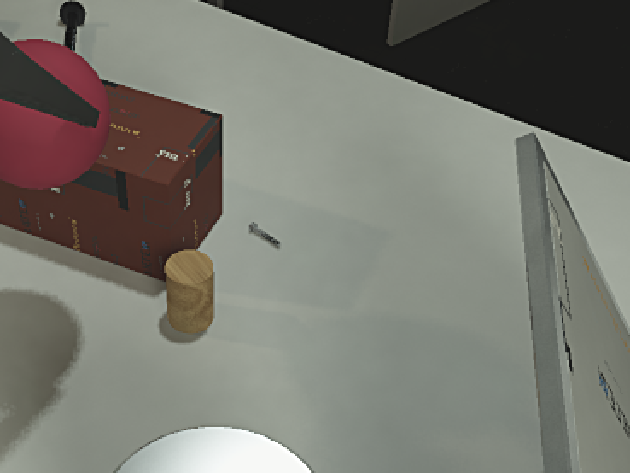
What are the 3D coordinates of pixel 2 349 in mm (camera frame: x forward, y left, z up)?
(520, 166, -60)

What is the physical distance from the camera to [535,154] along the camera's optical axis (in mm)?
387

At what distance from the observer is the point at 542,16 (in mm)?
2128

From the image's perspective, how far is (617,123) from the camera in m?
1.87

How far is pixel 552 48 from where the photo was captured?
2042 mm

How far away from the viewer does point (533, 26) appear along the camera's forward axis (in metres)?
2.10

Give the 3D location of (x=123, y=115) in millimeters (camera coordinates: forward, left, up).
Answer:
(550, 106, 67)

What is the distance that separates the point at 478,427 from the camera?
0.51 metres

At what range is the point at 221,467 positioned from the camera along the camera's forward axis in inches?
13.20

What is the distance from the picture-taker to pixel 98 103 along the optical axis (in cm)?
44.0

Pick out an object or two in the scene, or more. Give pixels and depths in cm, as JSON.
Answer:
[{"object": "cylinder", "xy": [190, 291], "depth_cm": 51.4}, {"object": "box", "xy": [132, 186], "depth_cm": 52.2}, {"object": "bolt", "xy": [72, 21], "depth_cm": 72.8}]
